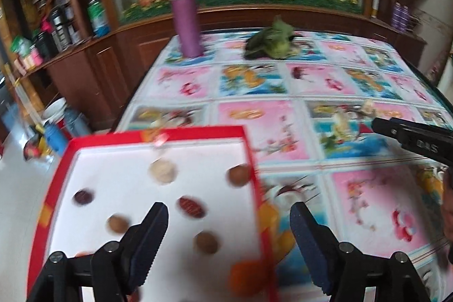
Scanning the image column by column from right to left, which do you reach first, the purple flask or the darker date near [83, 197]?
the purple flask
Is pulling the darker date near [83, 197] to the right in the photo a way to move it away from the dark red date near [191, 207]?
no
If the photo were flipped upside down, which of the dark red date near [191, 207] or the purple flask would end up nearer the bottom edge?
the purple flask
